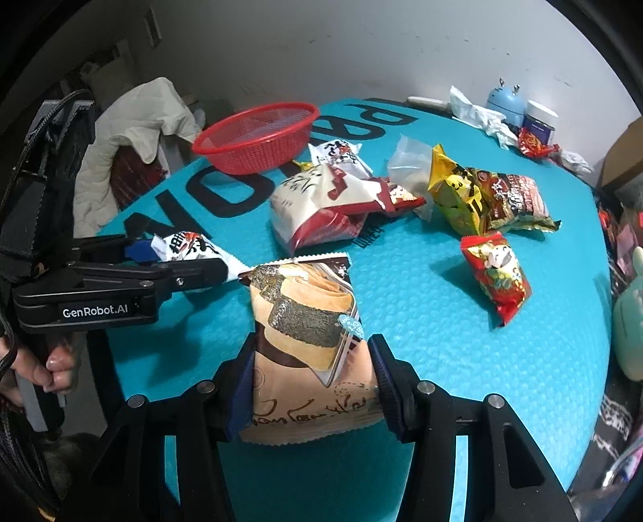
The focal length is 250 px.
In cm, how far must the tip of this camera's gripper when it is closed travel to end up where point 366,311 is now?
4.6

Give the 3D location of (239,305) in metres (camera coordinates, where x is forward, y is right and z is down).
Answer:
(0.175, -0.056, 0.023)

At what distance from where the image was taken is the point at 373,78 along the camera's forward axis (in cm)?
49.3

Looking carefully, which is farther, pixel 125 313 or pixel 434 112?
pixel 434 112

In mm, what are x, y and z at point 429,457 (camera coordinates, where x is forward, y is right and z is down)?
(45, 28, 46)

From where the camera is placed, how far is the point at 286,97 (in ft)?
2.48

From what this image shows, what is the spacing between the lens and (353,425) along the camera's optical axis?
92 mm

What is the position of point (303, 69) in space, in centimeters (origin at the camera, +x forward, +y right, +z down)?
(60.9, -4.2, -67.7)

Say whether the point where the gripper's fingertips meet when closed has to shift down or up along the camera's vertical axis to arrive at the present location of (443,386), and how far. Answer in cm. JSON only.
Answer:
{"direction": "down", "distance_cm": 2.8}

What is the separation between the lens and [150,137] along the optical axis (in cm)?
54.0

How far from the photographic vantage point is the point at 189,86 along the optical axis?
45.15 inches

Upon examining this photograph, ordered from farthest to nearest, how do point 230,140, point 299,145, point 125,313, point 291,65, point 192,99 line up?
point 192,99, point 291,65, point 230,140, point 299,145, point 125,313

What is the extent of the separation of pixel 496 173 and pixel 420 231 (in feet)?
0.32

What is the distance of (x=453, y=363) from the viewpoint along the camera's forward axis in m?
0.13

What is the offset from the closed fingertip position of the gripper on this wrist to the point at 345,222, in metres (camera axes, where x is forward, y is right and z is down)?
(0.043, 0.019, -0.073)

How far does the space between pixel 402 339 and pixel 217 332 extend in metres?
0.12

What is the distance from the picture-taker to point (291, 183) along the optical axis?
0.577 ft

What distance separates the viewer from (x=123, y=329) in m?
0.17

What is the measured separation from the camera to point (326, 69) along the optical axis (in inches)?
22.03

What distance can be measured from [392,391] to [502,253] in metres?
0.12

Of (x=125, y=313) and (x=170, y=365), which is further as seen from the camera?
(x=170, y=365)

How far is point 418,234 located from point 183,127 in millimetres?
734

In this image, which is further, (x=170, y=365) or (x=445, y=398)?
(x=170, y=365)

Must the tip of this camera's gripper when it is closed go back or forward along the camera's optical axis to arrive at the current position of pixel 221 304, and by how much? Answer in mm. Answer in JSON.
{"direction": "forward", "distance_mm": 49}

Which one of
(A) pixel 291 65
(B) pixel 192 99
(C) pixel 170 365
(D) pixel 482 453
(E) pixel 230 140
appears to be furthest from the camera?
(B) pixel 192 99

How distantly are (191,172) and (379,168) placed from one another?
11.14 inches

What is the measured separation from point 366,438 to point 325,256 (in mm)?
107
